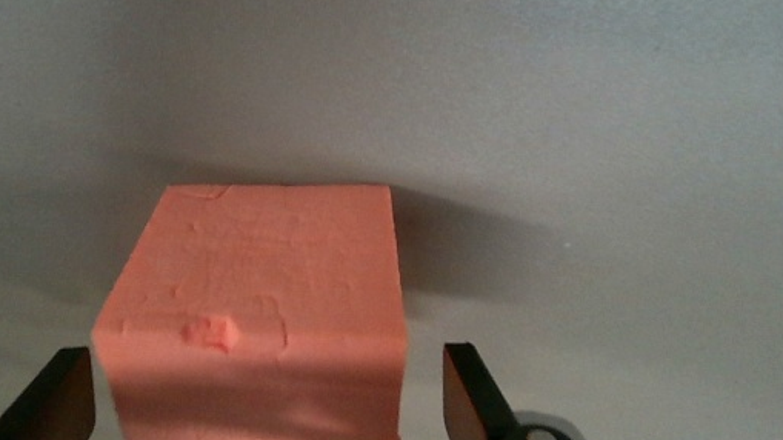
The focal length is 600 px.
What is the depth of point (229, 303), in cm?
12.2
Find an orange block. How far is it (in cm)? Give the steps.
Location: (251, 336)
Opposite edges: (94, 345), (405, 345)
Size in pixels = 405 − 94 = 311 px
Actual size ≈ 6.1 cm
Depth = focal length × actual size / size in pixels = 600 × 6.1 / 311 = 11.8 cm
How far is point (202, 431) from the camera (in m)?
0.126
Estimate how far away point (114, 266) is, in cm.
18.7
